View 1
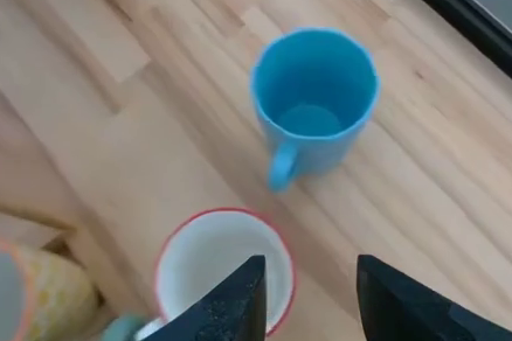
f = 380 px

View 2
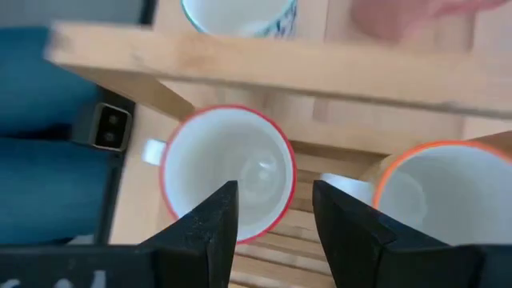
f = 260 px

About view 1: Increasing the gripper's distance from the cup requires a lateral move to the right.
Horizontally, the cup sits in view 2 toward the right.
